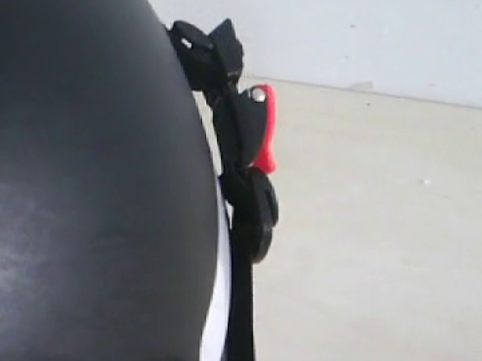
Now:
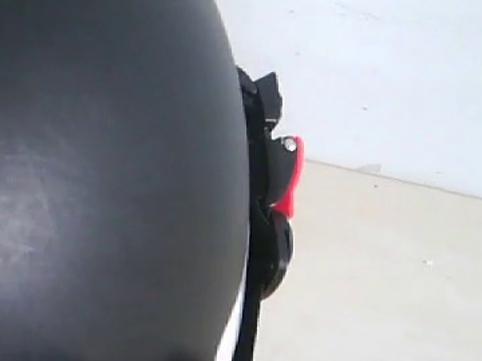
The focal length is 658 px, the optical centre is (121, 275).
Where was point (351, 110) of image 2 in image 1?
[337, 28]
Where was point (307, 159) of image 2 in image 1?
[296, 82]
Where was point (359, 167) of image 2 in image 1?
[350, 86]
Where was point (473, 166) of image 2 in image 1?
[466, 76]
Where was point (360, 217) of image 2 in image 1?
[354, 139]
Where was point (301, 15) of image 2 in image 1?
out of view
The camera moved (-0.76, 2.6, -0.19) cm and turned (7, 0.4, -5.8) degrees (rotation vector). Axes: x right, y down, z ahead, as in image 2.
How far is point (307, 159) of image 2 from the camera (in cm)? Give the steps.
Match in image 1: (296, 82)
Lens distortion: small
Corrected for the turn = (296, 82) rotated by (-7, -0.4, 5.8) degrees = (301, 185)
Disparity in y = 185 - 159 = 26 px
Pixels from centre = 185 - 275 = -90 px
Depth = (focal length * move down - pixels from centre * move ahead) / disparity = (658 * 2.6 - (-90) * (-0.19)) / 26 = (1710.8 - 17.1) / 26 = 1693.7 / 26 = 65.1 cm
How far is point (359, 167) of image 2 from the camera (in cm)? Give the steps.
Match in image 1: (350, 86)
Lens distortion: small
Corrected for the turn = (350, 86) rotated by (-7, -0.4, 5.8) degrees = (353, 194)
Disparity in y = 194 - 167 = 27 px
Pixels from centre = 194 - 275 = -81 px
Depth = (focal length * move down - pixels from centre * move ahead) / disparity = (658 * 2.6 - (-81) * (-0.19)) / 27 = (1710.8 - 15.39) / 27 = 1695.41 / 27 = 62.8 cm
